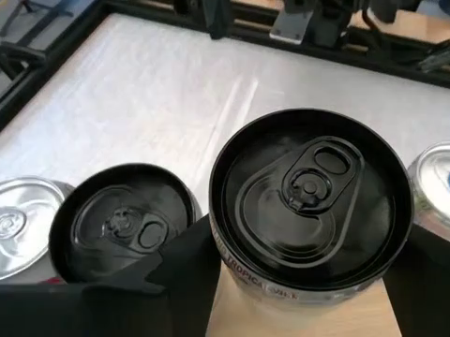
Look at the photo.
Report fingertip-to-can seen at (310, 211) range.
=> About 1.2 inches straight-line.
